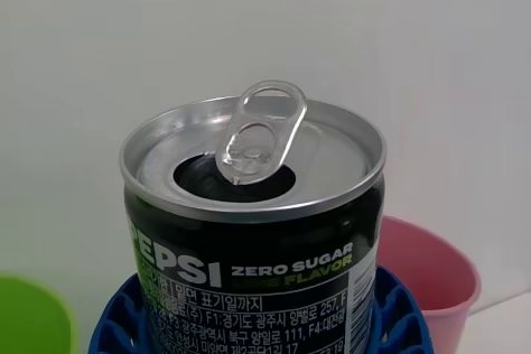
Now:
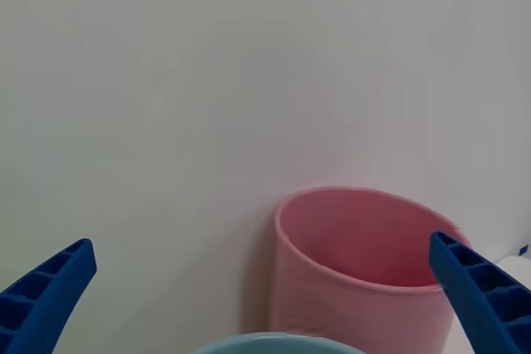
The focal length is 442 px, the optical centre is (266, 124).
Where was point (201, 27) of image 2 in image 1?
[231, 57]
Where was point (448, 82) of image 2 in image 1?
[467, 113]
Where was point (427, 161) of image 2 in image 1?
[445, 189]
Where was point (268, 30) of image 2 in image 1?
[293, 61]
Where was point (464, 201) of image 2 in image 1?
[483, 230]
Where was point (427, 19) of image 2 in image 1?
[446, 53]
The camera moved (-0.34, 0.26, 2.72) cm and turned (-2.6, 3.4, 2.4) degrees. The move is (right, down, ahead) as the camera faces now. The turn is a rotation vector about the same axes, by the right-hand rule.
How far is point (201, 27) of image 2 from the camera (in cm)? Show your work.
Same point in image 1: (231, 57)
Lens distortion: small
With the camera's turn undone = (231, 57) rotated by (2.6, -3.4, -2.4) degrees = (201, 38)
Disparity in y = 38 - 27 = 11 px
Pixels from centre = 38 - 124 = -86 px
Depth = (focal length * move down - pixels from centre * move ahead) / disparity = (442 * 0.26 - (-86) * 2.72) / 11 = (114.92 - (-233.92)) / 11 = 348.84 / 11 = 31.7 cm
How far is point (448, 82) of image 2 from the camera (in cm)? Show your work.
Same point in image 1: (467, 113)
Lens distortion: small
With the camera's turn undone = (467, 113) rotated by (2.6, -3.4, -2.4) degrees = (436, 86)
Disparity in x = 436 - 448 = -12 px
Pixels from centre = 436 - 266 = 170 px
Depth = (focal length * move right - pixels from centre * move ahead) / disparity = (442 * (-0.34) - 170 * 2.72) / (-12) = (-150.28 - 462.4) / (-12) = -612.68 / (-12) = 51.1 cm
